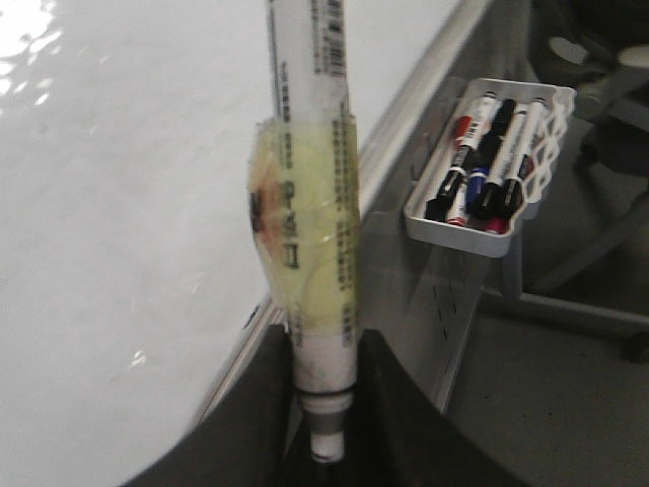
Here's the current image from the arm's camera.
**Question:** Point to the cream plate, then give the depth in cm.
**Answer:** No cream plate visible

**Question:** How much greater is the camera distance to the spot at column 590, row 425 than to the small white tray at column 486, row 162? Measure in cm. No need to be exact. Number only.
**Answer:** 50

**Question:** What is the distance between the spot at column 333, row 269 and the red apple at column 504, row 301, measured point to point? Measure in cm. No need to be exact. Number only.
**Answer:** Not in the image

